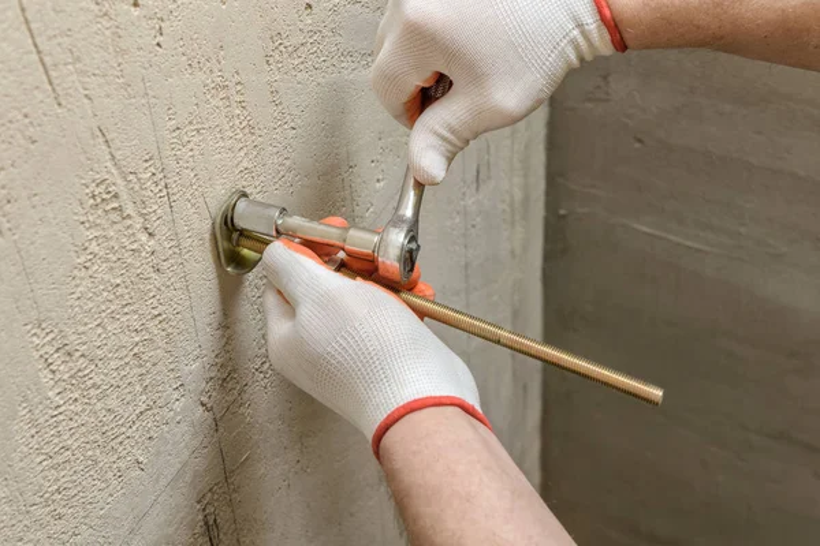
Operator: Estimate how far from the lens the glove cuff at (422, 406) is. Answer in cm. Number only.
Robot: 83.4
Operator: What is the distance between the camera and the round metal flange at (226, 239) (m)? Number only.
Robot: 0.888
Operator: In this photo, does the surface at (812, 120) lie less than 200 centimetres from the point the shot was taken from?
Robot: Yes.
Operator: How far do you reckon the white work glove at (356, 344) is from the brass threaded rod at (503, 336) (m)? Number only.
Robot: 0.101
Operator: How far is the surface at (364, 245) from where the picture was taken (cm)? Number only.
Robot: 86.6
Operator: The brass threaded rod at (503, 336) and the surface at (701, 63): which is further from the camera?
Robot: surface at (701, 63)
